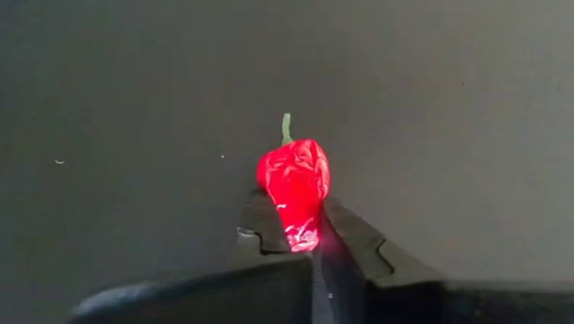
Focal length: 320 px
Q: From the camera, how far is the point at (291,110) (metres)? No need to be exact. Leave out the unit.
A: 0.13
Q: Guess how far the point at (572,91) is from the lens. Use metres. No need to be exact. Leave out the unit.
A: 0.14
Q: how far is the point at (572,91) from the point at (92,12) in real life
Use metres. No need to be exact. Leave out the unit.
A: 0.22
